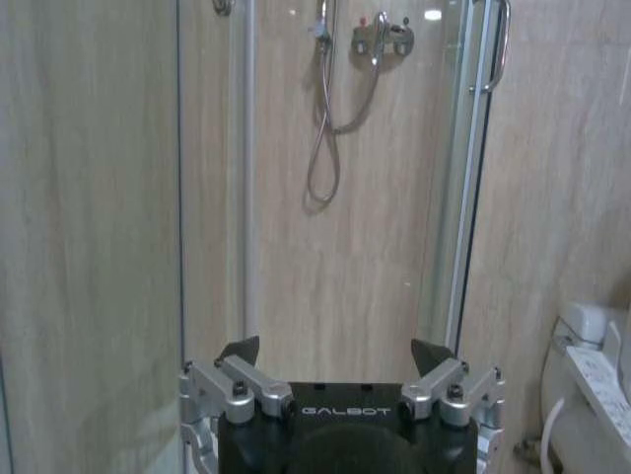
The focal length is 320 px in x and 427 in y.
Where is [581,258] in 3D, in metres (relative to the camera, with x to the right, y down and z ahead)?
(0.926, 0.046, 1.137)

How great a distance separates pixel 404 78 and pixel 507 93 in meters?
0.35

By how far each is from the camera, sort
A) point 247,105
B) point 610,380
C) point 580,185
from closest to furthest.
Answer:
point 247,105, point 610,380, point 580,185

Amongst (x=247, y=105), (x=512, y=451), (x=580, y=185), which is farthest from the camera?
(x=512, y=451)

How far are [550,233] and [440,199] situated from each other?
15.82 inches

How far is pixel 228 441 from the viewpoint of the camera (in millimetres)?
133

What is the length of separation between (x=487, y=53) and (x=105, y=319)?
0.92m

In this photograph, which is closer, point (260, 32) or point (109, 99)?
point (109, 99)

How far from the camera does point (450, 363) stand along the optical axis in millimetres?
159

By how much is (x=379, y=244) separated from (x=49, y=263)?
3.261 ft

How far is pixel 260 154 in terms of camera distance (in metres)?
1.31

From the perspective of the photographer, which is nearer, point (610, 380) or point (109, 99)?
point (109, 99)

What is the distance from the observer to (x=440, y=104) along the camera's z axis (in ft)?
3.83

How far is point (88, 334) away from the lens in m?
0.64

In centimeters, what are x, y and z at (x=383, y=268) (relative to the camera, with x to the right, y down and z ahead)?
(24.7, 8.0, 127.3)

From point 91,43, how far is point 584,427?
139.5 cm

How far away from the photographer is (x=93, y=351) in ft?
2.12

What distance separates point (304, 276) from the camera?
1340 millimetres

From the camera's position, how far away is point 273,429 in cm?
13.7

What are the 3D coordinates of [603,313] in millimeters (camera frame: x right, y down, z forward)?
(909, 174, 1028)

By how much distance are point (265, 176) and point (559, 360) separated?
114.6 cm

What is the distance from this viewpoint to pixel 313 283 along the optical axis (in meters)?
1.34
